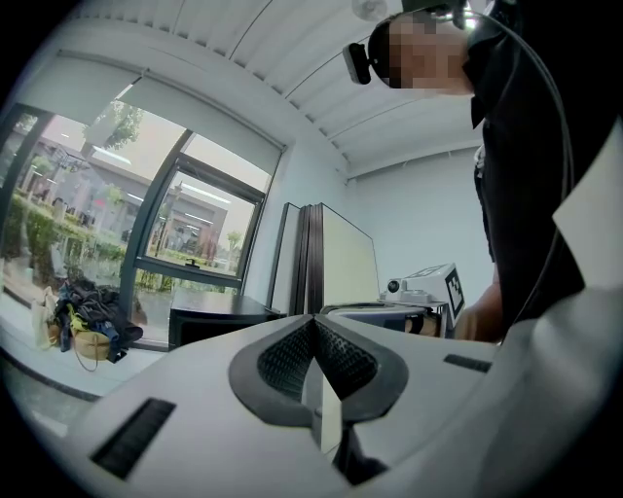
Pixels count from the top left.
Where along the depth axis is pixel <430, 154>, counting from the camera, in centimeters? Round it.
127 cm.
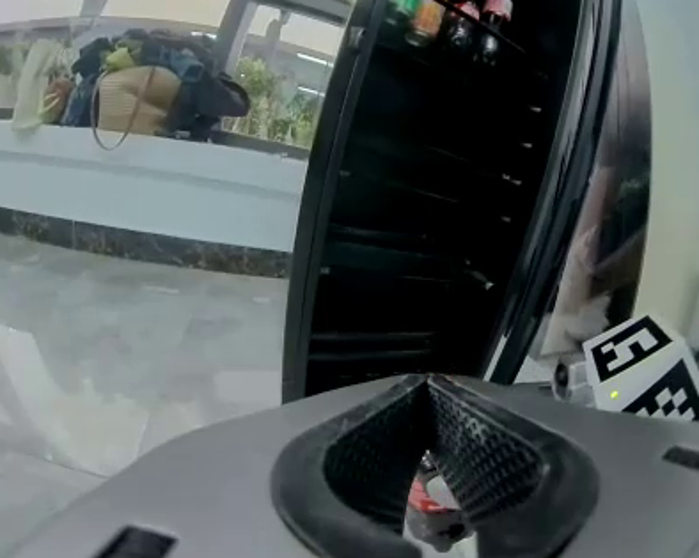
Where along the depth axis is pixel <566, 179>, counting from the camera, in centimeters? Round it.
30 cm.
